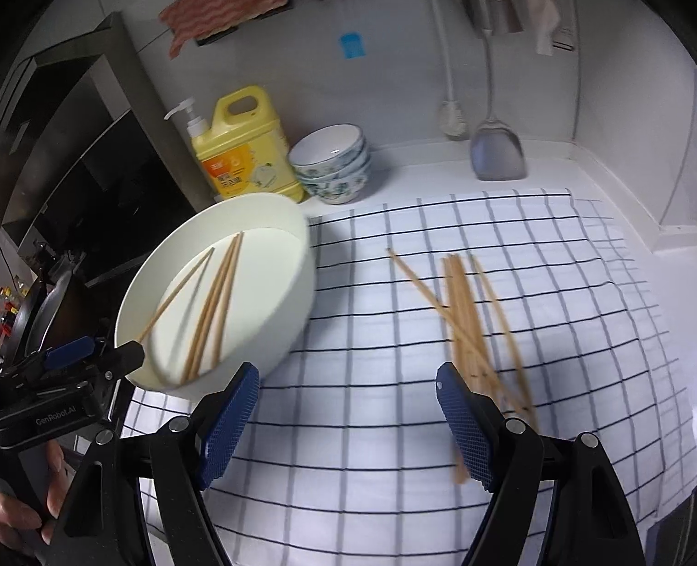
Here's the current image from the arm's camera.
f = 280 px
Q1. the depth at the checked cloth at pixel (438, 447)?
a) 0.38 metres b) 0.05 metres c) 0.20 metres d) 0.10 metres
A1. c

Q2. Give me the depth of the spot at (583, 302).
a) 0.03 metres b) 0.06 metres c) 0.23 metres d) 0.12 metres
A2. c

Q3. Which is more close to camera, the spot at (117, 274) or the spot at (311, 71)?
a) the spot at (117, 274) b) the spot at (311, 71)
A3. b

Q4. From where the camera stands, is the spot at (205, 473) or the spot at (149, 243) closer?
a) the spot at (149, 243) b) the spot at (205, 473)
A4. b

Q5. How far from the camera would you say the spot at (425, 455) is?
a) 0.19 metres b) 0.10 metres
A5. a

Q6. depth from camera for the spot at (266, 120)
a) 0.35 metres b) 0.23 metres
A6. a

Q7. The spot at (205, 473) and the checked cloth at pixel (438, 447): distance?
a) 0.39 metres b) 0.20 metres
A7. b

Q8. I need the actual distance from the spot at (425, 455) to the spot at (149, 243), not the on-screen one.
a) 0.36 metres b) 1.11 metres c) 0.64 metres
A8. c

